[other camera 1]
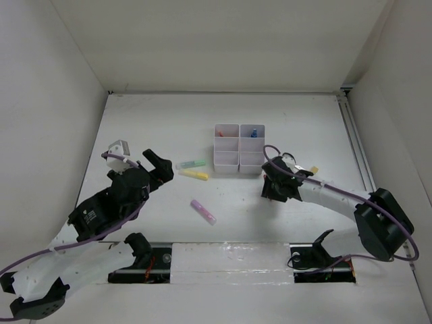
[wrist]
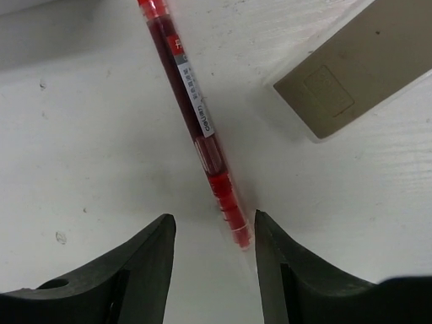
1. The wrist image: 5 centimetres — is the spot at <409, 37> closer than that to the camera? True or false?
false
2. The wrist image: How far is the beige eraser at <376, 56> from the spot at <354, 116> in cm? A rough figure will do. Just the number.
2
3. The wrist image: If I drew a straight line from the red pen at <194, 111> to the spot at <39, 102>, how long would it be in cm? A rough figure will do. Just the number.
7
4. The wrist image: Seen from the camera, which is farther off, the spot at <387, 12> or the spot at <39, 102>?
spot at <39, 102>
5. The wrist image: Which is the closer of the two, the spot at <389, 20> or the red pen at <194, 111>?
spot at <389, 20>
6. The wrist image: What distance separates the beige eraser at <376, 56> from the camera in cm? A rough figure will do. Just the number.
9
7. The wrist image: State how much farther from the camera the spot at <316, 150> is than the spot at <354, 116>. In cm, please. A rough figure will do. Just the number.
4
